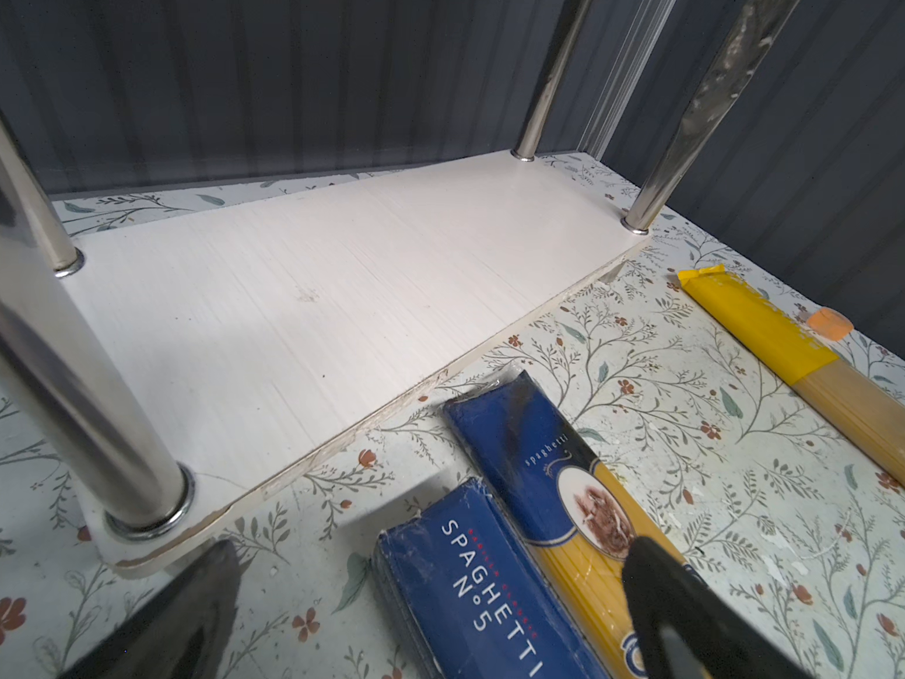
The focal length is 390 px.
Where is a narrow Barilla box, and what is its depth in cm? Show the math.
Position in the image: (477, 592)
Edge pixels: (422, 658), (544, 579)
Span in pixels = sqrt((544 - 422)**2 + (658 - 579)**2) = 145 px
Actual span ~ 7.0 cm
Depth = focal length * actual span / span in pixels = 390 * 7.0 / 145 = 18.8 cm
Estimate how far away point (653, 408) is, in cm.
34.0
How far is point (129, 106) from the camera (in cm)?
37.9
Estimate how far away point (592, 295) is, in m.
0.435
